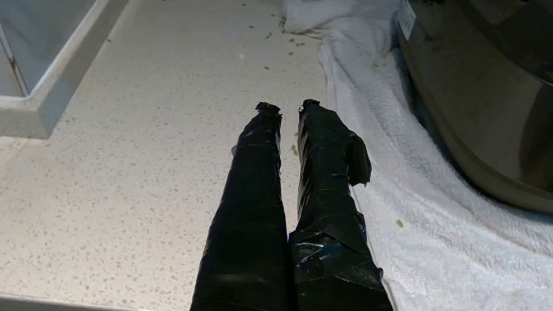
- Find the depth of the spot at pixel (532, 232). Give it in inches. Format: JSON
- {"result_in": 15.3}
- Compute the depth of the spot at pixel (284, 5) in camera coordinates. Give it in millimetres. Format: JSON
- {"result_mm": 655}
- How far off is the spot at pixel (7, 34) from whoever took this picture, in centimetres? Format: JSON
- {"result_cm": 35.7}
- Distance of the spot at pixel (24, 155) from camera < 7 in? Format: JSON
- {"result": false}
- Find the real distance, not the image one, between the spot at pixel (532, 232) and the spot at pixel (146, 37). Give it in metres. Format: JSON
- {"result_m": 0.518}
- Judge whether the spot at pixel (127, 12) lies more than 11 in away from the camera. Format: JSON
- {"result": true}
